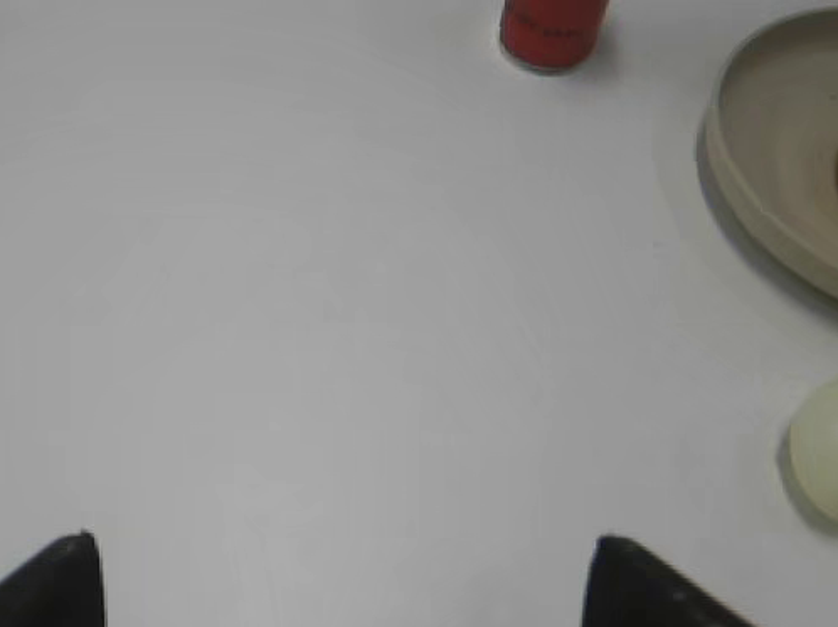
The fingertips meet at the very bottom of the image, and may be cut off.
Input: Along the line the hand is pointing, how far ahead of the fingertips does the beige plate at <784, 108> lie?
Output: Around 13.8 inches.
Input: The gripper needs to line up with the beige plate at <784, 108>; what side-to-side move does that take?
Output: Right: 9.1 inches.
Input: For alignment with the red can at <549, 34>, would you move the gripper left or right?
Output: Right.
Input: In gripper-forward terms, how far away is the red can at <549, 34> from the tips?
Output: Around 14.7 inches.
